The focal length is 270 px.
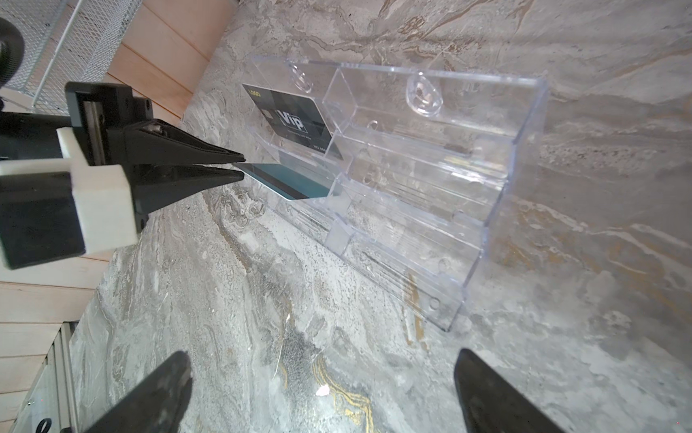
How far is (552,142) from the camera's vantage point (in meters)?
0.18

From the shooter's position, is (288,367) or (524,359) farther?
(288,367)

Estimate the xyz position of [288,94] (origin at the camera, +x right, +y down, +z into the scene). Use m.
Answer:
(-0.038, -0.074, 0.173)

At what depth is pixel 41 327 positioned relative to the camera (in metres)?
0.49

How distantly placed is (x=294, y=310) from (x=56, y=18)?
52.0cm

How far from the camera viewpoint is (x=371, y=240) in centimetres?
22.5

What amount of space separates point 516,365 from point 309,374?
0.14 meters

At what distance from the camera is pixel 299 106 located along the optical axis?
0.582ft

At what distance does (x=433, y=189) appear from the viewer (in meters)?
0.21

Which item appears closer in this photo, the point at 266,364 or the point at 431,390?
the point at 431,390

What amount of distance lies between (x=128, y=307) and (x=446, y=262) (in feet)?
1.52

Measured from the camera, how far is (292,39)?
1.187ft

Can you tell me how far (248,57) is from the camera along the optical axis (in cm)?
40.9

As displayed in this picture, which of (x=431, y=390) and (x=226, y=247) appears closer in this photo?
(x=431, y=390)

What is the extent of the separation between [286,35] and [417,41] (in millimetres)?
210

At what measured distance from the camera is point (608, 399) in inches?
5.70

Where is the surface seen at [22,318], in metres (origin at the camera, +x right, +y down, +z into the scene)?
(-0.613, 0.181, 0.461)
